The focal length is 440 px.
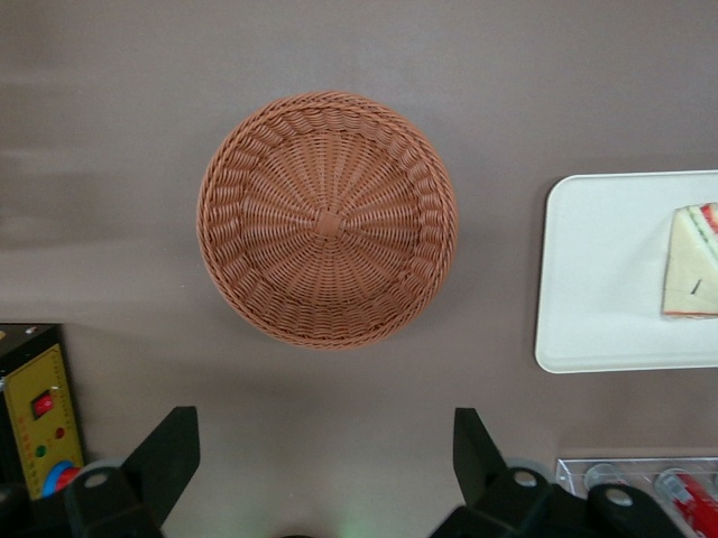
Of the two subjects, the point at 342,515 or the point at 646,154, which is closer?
the point at 646,154

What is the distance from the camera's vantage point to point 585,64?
494 mm

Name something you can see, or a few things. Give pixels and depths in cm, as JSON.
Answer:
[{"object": "sandwich", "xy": [689, 262], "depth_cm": 55.3}, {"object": "basket", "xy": [327, 220], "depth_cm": 52.9}, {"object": "tray", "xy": [596, 281], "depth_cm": 56.6}]

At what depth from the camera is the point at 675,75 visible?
1.634 ft

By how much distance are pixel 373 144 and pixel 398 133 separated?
4.8cm

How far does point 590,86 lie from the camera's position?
1.644ft

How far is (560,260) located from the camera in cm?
55.7

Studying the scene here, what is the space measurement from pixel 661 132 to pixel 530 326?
0.281 metres

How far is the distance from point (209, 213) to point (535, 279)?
41.3cm

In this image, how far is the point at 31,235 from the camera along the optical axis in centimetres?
54.8

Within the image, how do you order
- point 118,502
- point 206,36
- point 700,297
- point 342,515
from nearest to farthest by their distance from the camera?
1. point 118,502
2. point 206,36
3. point 700,297
4. point 342,515

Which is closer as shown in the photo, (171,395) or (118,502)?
(118,502)

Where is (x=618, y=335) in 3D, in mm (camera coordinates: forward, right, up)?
(588, 349, -83)

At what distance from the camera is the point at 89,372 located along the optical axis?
23.69 inches

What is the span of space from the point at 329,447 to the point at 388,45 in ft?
1.771

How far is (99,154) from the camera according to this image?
52.0 centimetres

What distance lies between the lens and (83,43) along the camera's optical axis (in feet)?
1.599

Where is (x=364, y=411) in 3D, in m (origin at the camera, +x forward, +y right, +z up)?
(0.620, 0.003, -0.196)
